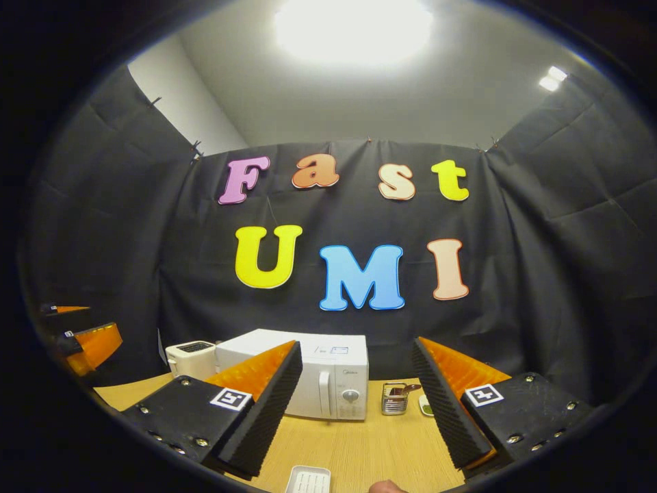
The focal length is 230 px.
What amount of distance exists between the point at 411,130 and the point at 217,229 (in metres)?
2.352

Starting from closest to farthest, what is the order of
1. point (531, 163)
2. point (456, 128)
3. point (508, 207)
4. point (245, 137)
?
point (531, 163) < point (508, 207) < point (456, 128) < point (245, 137)

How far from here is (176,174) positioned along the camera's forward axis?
3.438 ft

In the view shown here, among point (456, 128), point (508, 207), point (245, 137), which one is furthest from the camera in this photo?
point (245, 137)

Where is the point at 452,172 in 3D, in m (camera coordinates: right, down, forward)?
(0.633, -0.444, 0.952)

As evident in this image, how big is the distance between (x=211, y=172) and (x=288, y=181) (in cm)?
51.8

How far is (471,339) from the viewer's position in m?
0.691

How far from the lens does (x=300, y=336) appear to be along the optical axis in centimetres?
67.5

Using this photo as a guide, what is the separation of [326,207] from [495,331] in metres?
0.974

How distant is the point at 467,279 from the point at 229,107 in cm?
288.1

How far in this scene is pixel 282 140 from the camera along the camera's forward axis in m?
2.485

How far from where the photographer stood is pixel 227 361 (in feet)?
1.515

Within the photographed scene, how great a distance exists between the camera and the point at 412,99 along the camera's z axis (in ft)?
5.477

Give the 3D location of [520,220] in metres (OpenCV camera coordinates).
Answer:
(0.838, -0.138, 0.690)

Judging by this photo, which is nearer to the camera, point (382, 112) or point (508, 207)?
point (508, 207)

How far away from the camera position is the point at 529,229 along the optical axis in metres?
0.637

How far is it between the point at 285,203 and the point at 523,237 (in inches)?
43.01

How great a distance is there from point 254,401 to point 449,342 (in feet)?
2.956

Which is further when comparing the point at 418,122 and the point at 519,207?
the point at 418,122

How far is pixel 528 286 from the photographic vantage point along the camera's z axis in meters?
0.595

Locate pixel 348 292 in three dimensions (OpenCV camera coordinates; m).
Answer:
(0.077, 0.203, 0.841)

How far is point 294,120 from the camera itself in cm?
217.4
